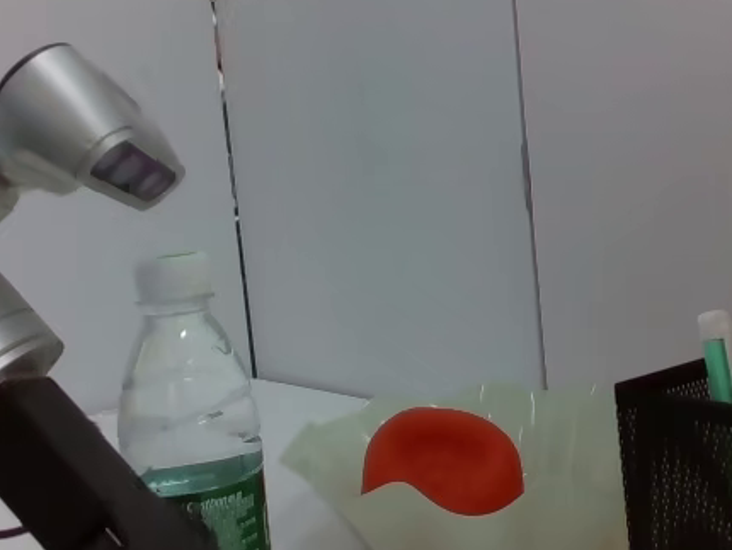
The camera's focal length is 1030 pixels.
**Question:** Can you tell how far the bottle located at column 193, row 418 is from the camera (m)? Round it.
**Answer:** 0.43 metres

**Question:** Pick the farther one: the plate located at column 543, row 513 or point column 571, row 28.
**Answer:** Point column 571, row 28

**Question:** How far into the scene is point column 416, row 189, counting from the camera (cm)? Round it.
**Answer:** 82 centimetres

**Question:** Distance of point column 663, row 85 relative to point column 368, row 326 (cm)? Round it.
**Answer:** 36 centimetres

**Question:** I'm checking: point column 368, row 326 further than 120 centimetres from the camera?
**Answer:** No

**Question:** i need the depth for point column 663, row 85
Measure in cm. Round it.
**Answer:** 63 centimetres

